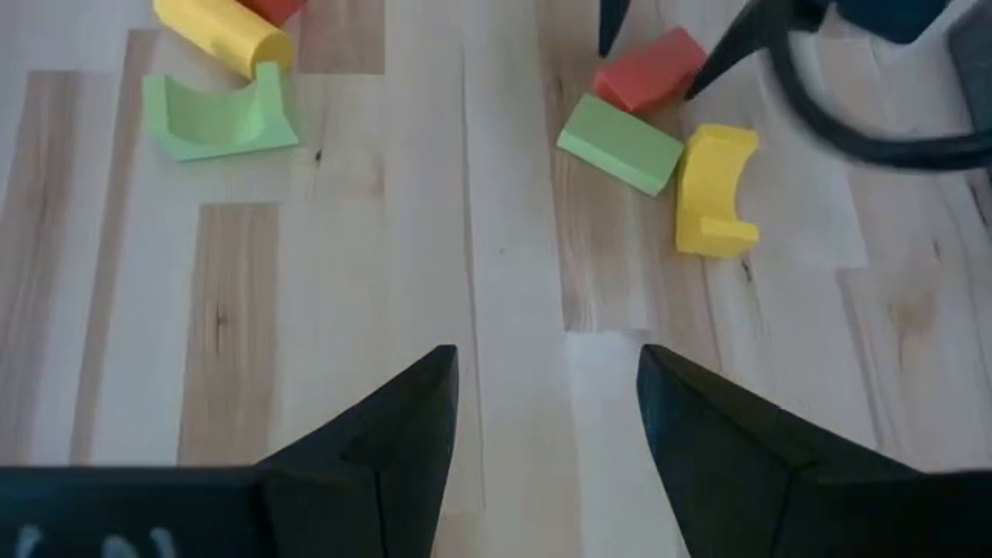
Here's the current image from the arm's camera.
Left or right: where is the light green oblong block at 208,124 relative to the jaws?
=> left
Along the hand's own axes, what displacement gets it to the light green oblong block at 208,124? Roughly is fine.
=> left 16cm; up 4cm; forward 16cm
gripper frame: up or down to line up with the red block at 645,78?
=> up
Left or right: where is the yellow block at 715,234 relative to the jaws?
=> right
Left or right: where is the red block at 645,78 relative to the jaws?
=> right
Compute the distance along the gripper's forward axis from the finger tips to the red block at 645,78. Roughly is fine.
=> 20cm
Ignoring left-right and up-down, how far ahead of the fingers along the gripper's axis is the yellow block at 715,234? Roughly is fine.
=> 14cm
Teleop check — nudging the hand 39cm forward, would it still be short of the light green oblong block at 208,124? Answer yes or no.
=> no
